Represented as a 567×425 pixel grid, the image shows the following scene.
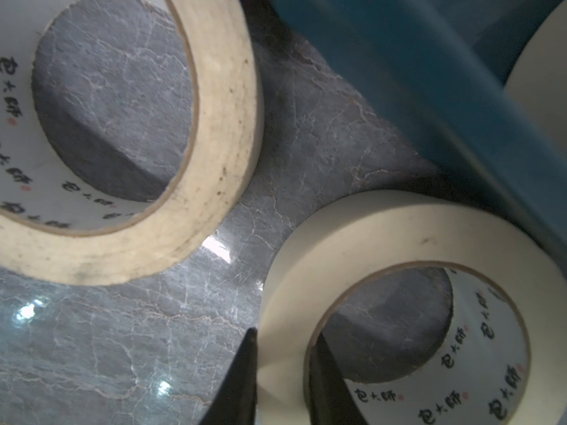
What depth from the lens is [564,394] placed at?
0.295 ft

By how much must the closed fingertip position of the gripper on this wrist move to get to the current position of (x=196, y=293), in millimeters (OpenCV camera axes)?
(-43, -10, 25)

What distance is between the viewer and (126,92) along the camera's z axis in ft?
0.321

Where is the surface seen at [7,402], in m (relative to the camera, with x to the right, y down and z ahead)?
(-0.152, 0.097, 0.132)

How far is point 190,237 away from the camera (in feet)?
0.249

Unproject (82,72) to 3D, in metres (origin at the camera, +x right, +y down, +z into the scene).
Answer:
(-0.082, -0.053, 0.096)

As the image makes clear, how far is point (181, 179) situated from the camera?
0.236 feet

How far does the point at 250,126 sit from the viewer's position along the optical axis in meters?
0.069

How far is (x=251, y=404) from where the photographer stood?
8.2cm

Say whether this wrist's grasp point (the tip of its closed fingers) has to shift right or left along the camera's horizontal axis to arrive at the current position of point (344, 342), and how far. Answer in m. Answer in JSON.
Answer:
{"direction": "right", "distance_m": 0.033}

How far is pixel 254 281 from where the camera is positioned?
0.120 metres

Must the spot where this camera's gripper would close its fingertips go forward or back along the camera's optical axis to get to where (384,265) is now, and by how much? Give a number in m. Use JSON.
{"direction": "back", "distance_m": 0.017}

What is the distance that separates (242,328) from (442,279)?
4.14 inches

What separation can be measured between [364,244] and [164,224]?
0.064m

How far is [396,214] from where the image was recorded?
0.249 ft

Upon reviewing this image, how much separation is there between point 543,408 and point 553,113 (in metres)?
0.110

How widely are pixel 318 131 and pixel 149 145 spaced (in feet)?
0.243

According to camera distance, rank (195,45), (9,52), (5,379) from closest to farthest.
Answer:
(195,45)
(9,52)
(5,379)

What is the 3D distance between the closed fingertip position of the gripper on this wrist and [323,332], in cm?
4.0

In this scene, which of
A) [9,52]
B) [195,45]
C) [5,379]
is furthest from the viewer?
[5,379]

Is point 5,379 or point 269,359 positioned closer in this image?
point 269,359

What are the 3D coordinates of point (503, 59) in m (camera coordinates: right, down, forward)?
(0.091, -0.059, 0.098)

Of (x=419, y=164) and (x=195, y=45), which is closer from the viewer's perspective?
(x=195, y=45)

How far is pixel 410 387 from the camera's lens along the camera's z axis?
0.404 ft

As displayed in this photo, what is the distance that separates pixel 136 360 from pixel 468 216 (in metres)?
0.164

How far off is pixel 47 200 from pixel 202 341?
91mm

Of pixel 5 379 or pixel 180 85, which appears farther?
pixel 5 379
